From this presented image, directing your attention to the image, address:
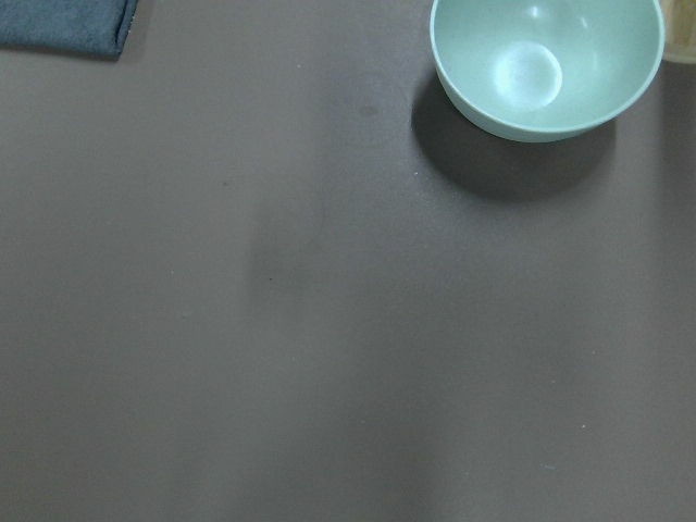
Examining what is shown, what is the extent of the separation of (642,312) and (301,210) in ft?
0.74

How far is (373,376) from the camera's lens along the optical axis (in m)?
0.32

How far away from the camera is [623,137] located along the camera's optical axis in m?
0.34

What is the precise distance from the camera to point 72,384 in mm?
334

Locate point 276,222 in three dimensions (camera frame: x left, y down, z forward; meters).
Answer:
(0.050, -0.025, 0.344)

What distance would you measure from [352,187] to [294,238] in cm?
5.3

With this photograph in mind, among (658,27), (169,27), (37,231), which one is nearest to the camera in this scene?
(658,27)

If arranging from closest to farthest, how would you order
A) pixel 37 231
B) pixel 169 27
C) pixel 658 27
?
pixel 658 27 → pixel 37 231 → pixel 169 27

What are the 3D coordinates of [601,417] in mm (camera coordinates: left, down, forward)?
(-152, 95, 302)

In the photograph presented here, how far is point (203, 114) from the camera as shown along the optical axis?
1.197 feet

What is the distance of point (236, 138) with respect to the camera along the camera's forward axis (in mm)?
359

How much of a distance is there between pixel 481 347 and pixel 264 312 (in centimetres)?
14.1

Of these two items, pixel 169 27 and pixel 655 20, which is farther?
pixel 169 27

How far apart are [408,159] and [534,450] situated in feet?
0.66

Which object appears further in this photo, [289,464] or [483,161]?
[483,161]

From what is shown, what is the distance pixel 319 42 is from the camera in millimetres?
369

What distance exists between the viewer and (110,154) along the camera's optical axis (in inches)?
14.37

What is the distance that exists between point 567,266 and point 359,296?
0.13 meters

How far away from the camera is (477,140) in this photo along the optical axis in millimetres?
343

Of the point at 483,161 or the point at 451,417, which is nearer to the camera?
the point at 451,417

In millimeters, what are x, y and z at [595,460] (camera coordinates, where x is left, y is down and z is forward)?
(-146, 119, 297)

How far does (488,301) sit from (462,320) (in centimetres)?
2.1

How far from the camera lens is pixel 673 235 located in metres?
0.32
